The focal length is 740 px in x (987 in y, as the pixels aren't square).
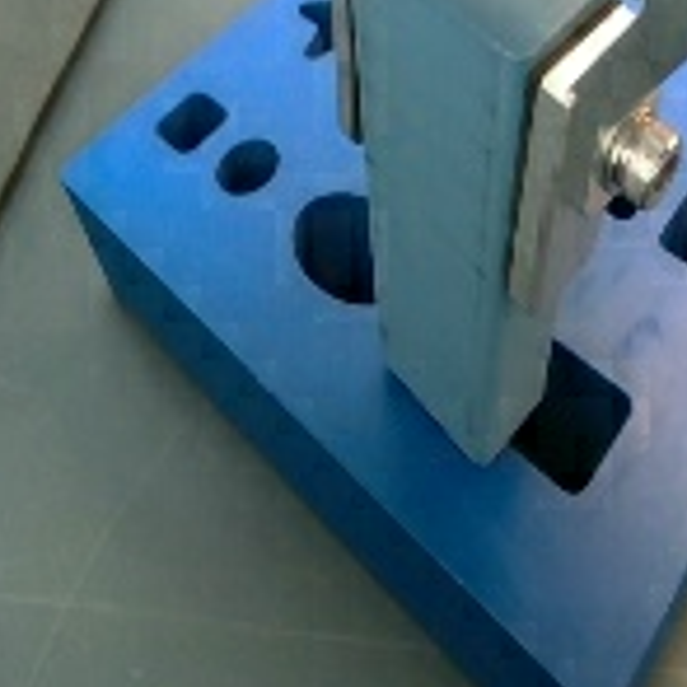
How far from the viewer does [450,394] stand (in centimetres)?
18.0

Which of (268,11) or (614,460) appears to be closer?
(614,460)

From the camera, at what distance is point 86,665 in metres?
0.236

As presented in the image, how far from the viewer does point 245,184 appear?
277 millimetres

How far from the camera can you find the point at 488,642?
0.180 m

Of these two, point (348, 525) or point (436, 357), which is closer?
point (436, 357)

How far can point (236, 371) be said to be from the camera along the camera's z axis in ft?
0.747

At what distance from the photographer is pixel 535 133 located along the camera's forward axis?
0.113 m

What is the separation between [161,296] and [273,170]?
54 mm

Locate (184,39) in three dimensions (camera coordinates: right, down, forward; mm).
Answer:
(-85, -122, 399)

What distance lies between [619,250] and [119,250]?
169 millimetres

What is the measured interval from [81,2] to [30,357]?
0.592 feet

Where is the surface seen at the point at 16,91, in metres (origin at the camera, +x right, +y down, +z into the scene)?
(-0.159, -0.093, 0.370)

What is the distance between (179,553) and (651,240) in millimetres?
169

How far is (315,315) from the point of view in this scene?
22.2 cm

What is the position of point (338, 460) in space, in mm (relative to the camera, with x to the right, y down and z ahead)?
(-1, 23, 196)

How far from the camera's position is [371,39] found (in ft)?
0.442

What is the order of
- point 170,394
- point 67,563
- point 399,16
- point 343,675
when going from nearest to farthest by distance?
point 399,16, point 343,675, point 67,563, point 170,394

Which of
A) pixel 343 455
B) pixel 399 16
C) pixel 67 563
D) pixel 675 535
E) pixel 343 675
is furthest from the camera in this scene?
pixel 67 563

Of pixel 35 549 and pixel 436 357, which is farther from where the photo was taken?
pixel 35 549

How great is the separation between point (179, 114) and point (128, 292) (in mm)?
55

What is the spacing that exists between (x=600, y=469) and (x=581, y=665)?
3.9 cm

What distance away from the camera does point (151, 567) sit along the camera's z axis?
249mm
